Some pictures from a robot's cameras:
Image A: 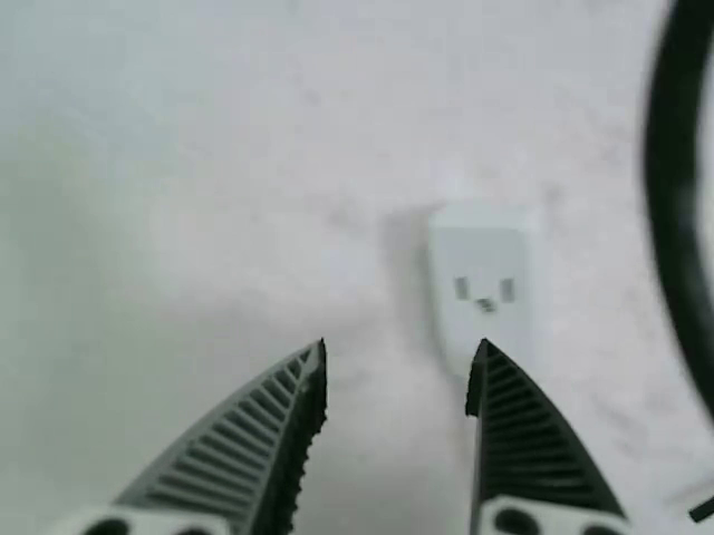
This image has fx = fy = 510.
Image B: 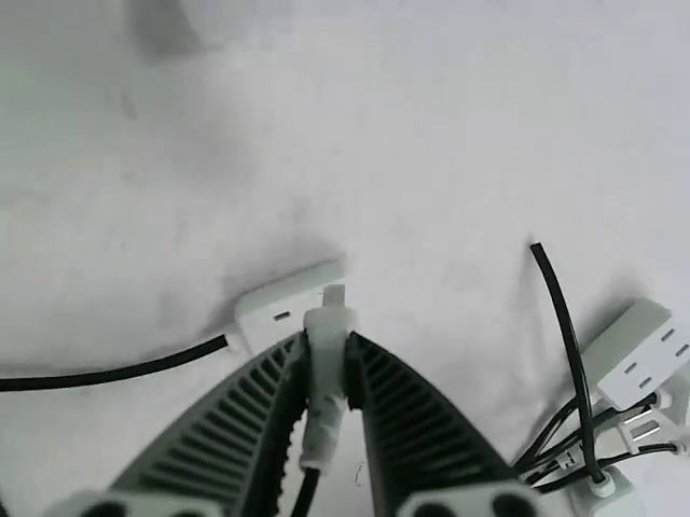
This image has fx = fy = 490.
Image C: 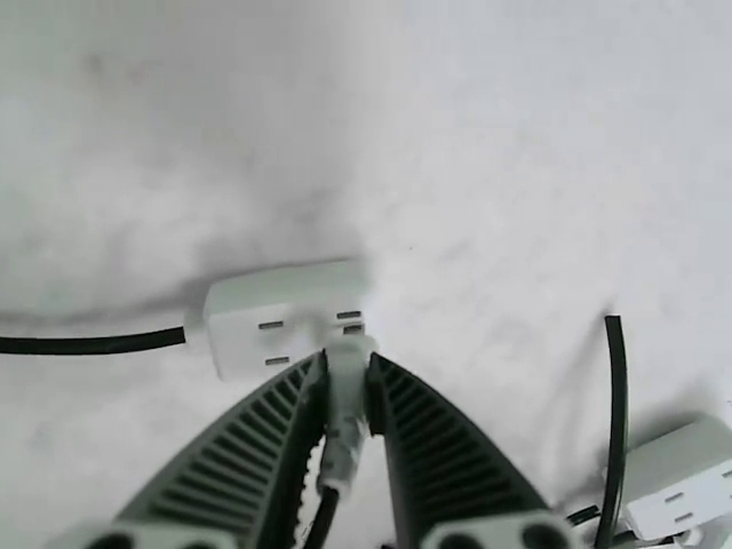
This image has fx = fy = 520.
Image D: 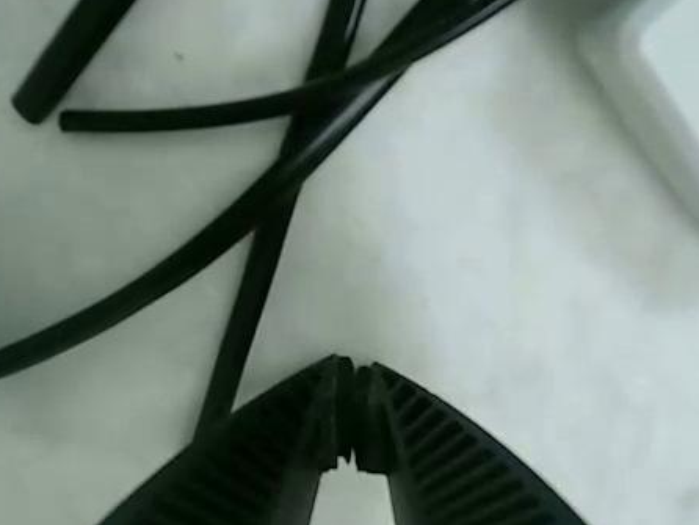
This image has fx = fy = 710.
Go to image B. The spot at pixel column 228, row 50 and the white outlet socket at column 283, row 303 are 10.0 cm apart.
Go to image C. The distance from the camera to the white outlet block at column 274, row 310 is 15.6 cm.
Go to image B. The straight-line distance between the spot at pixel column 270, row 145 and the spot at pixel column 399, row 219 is 6.2 cm.
